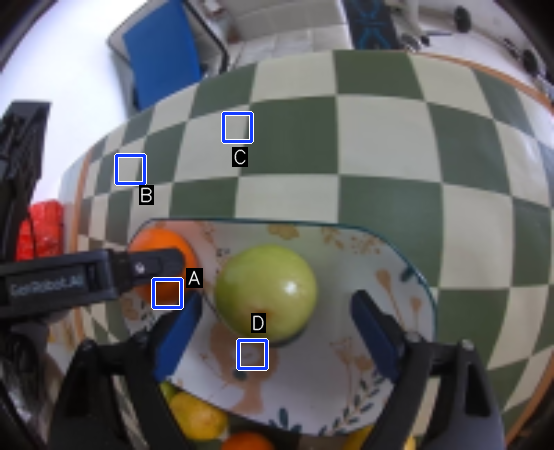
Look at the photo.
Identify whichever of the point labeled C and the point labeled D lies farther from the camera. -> The point labeled C.
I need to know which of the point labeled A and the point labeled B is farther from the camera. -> The point labeled B.
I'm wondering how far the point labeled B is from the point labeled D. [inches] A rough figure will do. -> ~11 in.
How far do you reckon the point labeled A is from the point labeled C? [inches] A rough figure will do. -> ~6 in.
